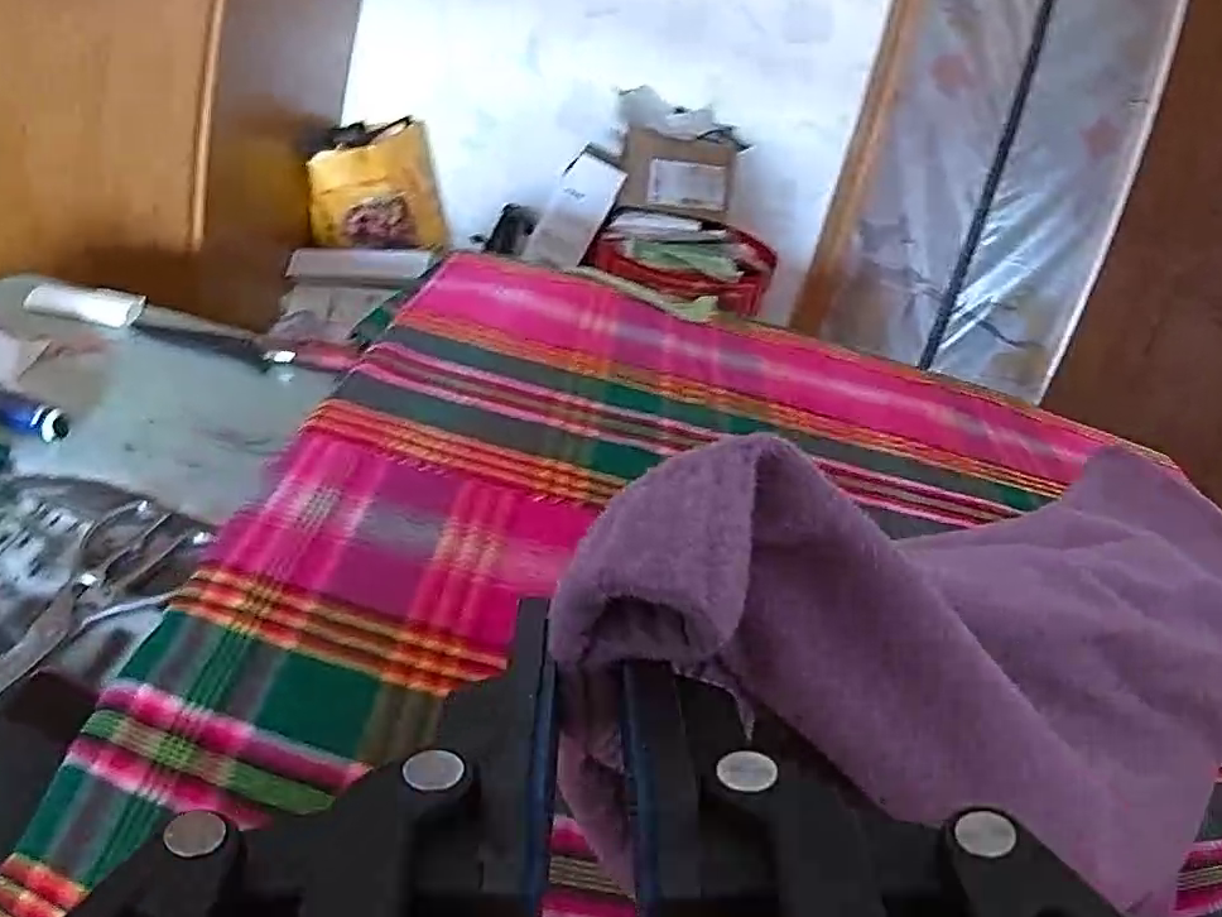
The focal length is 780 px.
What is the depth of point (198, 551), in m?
0.438
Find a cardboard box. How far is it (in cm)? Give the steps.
Position in the image: (670, 174)
Edges: (624, 165), (733, 180)
Apparent size = sqrt((733 - 624)^2 + (180 - 165)^2) = 110 px
True size ≈ 19.0 cm
Distance = focal length * true size / apparent size = 780 * 19.0 / 110 = 134.7 cm
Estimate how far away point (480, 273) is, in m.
0.607
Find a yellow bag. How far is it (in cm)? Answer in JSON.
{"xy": [376, 179], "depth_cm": 125.9}
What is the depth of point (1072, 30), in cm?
141.1
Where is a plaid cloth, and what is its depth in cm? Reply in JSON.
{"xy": [439, 494], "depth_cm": 35.5}
